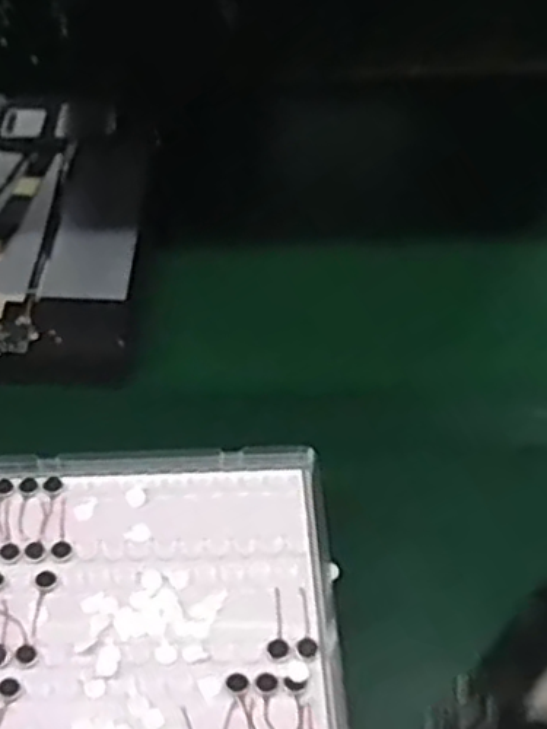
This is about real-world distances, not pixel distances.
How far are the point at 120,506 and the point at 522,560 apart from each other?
193mm

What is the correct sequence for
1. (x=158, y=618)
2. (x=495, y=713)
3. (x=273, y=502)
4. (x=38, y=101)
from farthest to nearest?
(x=38, y=101) > (x=273, y=502) > (x=158, y=618) > (x=495, y=713)

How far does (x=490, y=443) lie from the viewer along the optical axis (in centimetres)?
52.1

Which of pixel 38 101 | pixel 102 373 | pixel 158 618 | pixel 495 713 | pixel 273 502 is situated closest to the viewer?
pixel 495 713

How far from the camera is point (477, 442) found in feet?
1.71

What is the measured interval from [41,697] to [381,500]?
0.651ft

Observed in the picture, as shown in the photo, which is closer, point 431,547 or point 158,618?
point 158,618

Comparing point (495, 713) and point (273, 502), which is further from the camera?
point (273, 502)

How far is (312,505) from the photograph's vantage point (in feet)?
1.46

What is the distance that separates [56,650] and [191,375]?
0.18 meters

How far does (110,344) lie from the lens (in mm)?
534

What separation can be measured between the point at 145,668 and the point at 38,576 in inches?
2.60

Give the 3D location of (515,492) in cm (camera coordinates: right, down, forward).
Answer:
(12.1, 6.6, 50.0)

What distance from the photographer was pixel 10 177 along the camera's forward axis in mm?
624

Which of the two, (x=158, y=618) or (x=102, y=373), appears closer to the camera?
(x=158, y=618)

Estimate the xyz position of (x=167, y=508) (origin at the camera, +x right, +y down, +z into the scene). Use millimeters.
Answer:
(-50, 68, 445)

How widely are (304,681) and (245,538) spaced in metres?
0.07

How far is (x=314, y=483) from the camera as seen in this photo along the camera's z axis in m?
0.45

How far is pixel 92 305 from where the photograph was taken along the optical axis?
0.55m

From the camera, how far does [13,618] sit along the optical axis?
1.324ft

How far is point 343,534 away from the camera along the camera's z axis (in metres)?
0.48

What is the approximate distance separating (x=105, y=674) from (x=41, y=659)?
0.096 ft

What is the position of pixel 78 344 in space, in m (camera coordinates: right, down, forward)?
(-0.110, -0.011, 0.534)
